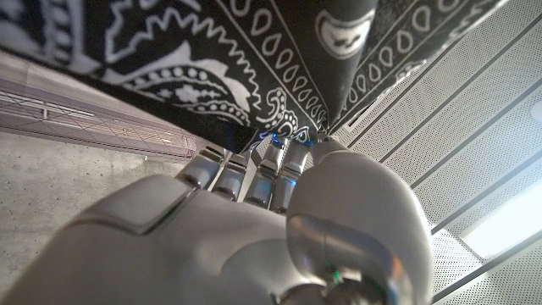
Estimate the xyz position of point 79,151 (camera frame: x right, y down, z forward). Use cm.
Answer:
(-64.6, -2.4, 62.3)

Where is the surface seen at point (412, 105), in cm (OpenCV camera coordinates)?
(81.6, -29.2, 111.1)

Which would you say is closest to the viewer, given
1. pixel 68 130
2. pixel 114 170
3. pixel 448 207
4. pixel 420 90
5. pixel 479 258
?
pixel 68 130

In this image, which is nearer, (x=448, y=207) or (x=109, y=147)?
(x=109, y=147)

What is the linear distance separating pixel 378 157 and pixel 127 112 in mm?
1221

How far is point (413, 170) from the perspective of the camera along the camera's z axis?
3.405 feet

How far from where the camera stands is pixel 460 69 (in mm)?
1024

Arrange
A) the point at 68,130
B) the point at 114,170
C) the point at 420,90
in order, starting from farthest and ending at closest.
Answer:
the point at 420,90 > the point at 114,170 > the point at 68,130

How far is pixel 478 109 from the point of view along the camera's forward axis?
3.122 ft

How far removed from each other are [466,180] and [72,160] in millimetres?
1602

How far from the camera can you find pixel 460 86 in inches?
39.81

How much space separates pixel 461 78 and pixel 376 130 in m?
0.467

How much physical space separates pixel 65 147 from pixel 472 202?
1.639 m

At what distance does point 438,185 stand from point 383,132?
0.381m

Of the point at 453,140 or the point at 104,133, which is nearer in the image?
the point at 104,133

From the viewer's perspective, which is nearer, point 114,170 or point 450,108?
point 114,170

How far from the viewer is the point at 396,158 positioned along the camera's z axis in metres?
1.094

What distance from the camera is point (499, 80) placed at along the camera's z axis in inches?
36.74

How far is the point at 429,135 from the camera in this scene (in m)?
1.036

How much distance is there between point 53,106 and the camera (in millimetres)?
452

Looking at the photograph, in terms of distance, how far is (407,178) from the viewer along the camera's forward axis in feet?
3.421

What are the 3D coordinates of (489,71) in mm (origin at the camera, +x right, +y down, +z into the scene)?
(1091, -411, 958)

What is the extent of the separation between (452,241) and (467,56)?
0.899 metres
